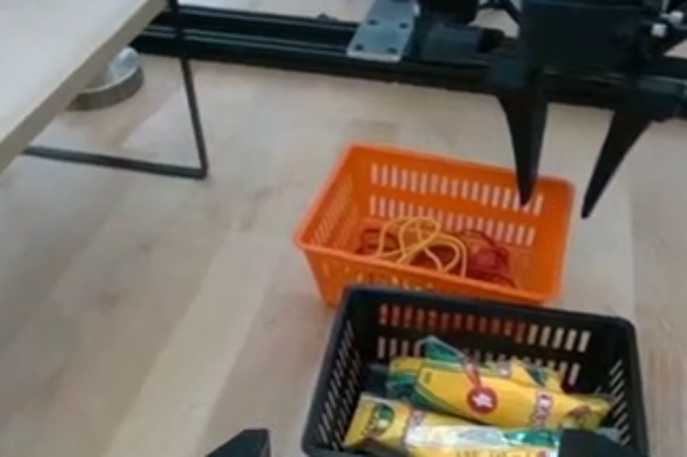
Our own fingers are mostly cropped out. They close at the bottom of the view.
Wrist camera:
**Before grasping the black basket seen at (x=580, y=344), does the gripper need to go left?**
nope

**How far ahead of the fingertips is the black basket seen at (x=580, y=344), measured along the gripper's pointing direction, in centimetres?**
about 25.0 centimetres

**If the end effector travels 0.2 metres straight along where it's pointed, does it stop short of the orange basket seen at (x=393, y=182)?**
yep

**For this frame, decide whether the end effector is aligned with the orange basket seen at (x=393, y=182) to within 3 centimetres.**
yep

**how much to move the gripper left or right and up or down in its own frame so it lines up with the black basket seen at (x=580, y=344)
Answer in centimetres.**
11.4 centimetres to the right, 7.7 centimetres down

